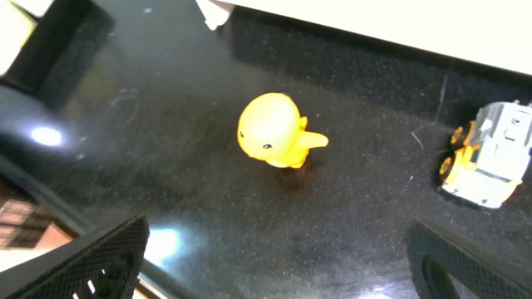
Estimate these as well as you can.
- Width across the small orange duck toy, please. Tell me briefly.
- 7 cm, roughly.
